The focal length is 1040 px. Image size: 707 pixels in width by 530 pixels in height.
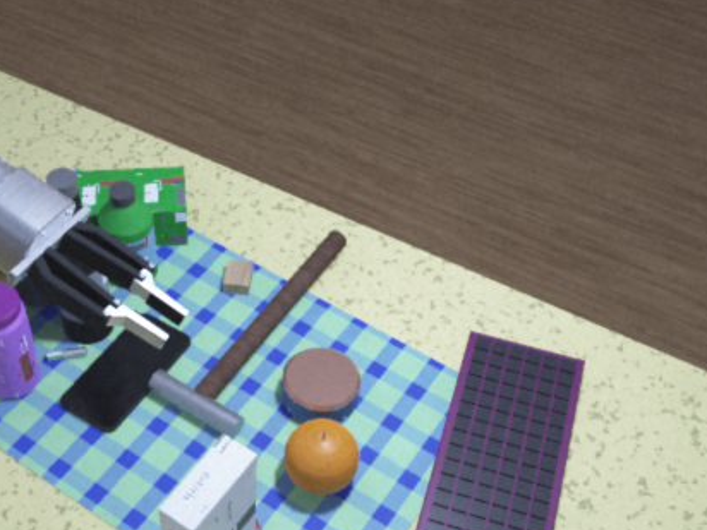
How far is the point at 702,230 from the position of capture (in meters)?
2.360

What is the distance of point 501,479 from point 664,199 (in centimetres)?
149.2

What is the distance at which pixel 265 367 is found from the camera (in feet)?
3.793

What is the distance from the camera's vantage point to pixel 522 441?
1103mm

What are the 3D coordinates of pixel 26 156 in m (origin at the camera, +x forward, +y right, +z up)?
(1.353, -0.432, 0.144)

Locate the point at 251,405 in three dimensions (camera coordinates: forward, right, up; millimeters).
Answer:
(1121, -111, -153)

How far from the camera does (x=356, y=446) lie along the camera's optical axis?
3.393ft

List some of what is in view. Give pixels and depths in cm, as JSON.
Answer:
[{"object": "can", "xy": [320, 385], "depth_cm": 110.4}]

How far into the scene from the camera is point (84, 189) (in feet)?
4.052

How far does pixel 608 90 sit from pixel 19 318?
1.950m

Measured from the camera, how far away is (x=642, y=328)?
2.161 meters

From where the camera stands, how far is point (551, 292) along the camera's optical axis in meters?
2.205

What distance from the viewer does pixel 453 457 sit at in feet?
3.551
